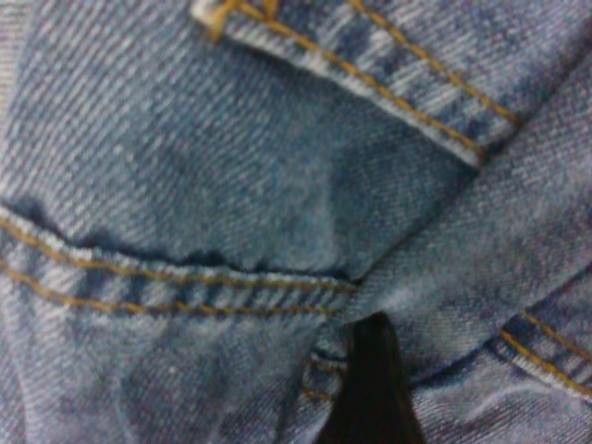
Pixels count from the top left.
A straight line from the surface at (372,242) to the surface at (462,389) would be 0.041 m long.
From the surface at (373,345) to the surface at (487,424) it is 0.036 m.
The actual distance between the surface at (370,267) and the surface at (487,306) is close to 0.025 m.
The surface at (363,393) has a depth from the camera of 0.092 m.
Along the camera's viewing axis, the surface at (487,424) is 0.123 m out.
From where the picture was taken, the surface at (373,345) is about 0.108 m away.
